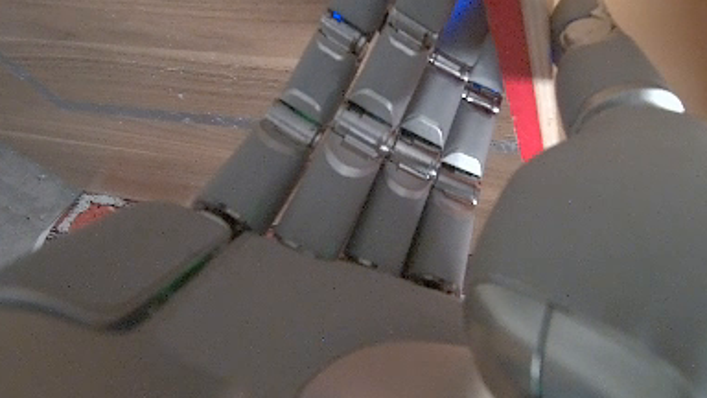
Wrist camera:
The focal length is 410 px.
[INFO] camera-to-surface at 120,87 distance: 42 cm.
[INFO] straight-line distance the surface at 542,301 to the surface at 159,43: 36 cm.
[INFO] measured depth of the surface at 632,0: 14 cm.
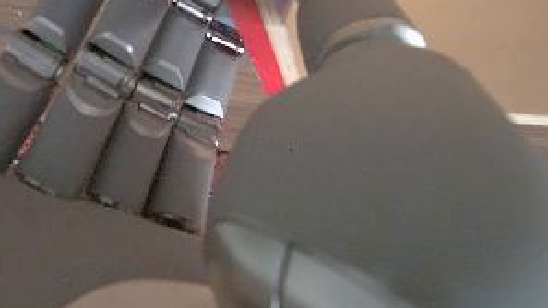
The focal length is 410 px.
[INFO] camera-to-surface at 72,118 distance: 9 cm.
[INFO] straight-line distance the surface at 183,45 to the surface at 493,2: 11 cm.
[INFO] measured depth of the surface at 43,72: 9 cm.
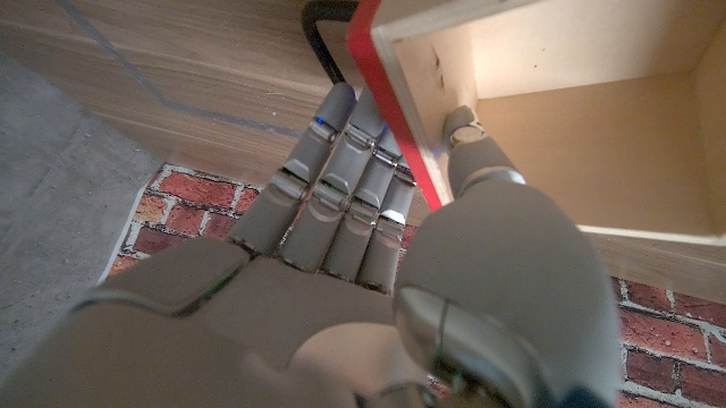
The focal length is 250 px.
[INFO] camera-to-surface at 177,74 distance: 29 cm.
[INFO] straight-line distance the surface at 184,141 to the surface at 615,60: 57 cm.
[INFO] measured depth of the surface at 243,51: 24 cm.
